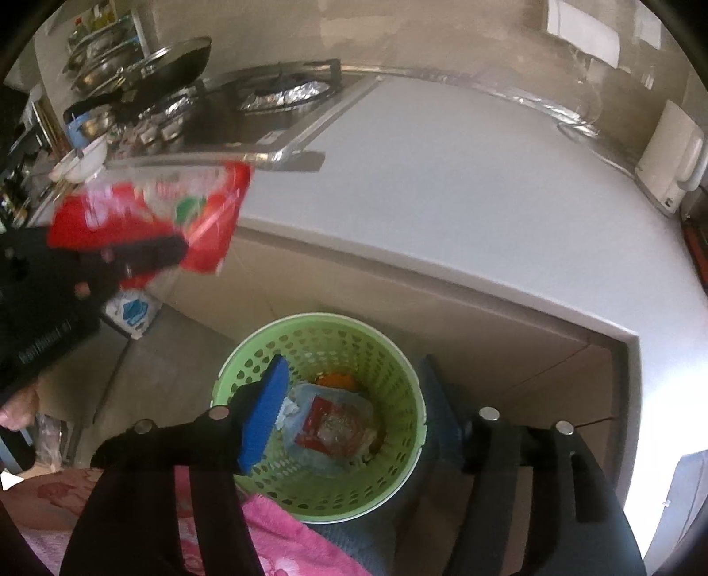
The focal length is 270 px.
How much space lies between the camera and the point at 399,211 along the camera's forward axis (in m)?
0.236

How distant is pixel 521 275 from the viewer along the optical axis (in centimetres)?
19.6

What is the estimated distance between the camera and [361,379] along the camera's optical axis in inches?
19.60

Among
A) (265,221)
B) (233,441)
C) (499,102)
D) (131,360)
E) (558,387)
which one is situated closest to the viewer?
(233,441)

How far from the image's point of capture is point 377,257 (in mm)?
223

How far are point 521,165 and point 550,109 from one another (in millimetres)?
394

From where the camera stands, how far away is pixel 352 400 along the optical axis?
0.498 m

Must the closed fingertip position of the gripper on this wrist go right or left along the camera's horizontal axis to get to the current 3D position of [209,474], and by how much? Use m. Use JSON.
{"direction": "left", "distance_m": 0.038}

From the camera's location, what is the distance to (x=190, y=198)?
11.2 cm

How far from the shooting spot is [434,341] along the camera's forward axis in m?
0.332

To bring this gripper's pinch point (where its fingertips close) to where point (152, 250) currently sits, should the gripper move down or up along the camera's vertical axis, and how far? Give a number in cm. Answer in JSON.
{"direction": "up", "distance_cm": 5.6}

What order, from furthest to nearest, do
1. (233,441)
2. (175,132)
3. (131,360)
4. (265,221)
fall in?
(131,360), (175,132), (265,221), (233,441)

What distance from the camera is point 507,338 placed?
26.1cm

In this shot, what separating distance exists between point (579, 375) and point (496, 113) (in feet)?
1.551

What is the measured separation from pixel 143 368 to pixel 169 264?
136.9 centimetres

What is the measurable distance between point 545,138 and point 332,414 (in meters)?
0.652

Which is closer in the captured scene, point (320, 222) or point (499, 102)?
point (320, 222)

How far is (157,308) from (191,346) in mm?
337

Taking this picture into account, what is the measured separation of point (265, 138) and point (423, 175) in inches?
8.53

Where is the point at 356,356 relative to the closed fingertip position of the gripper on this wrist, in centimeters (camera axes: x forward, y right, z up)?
(29.0, 0.4, -6.4)

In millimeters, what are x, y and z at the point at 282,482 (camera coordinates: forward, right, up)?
(321, -104, -279)

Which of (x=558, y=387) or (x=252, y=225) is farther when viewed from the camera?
(x=558, y=387)

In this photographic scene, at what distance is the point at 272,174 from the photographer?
0.279 meters

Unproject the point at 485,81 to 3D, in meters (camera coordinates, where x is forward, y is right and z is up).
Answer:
(0.447, 0.314, 0.501)

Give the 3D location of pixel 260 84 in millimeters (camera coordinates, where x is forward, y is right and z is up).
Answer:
(418, -191, 426)

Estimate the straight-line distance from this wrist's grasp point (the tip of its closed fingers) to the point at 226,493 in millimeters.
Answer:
89

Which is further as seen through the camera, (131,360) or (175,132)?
(131,360)
